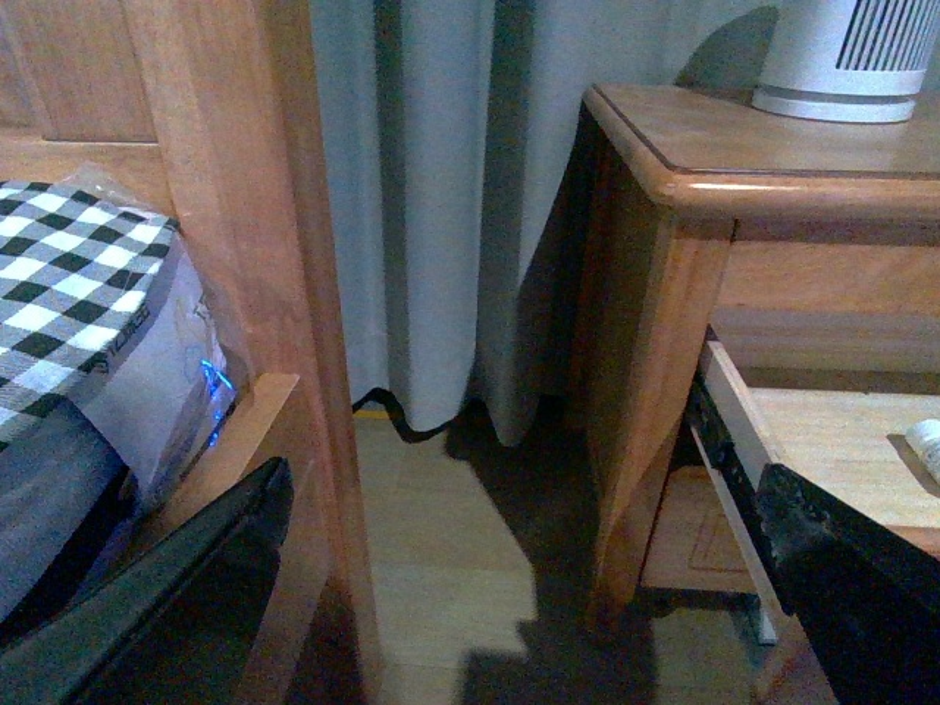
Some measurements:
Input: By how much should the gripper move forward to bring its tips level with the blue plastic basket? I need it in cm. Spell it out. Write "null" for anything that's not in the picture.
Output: null
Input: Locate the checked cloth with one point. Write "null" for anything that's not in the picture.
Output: (74,279)
